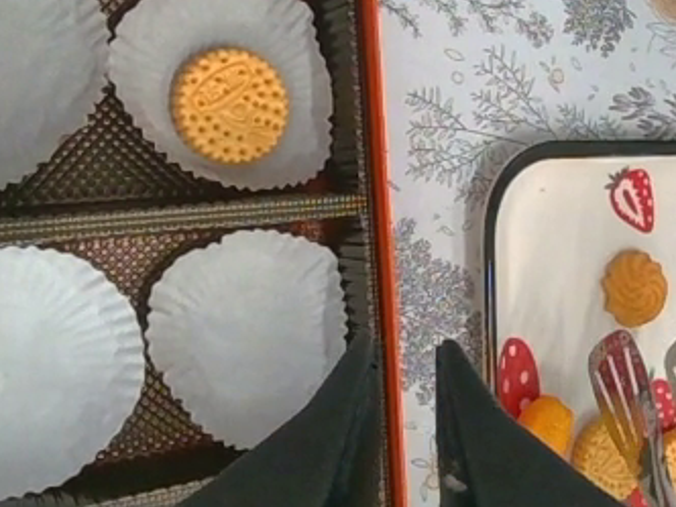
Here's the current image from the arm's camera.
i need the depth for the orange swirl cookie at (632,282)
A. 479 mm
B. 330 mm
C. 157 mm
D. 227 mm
A.

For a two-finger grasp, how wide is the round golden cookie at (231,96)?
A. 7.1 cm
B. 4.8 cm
B.

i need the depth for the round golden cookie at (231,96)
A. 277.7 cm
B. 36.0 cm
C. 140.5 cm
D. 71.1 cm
B.

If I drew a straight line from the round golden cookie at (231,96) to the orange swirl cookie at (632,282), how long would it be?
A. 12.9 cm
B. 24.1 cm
B.

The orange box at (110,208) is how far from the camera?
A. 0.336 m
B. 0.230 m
A.

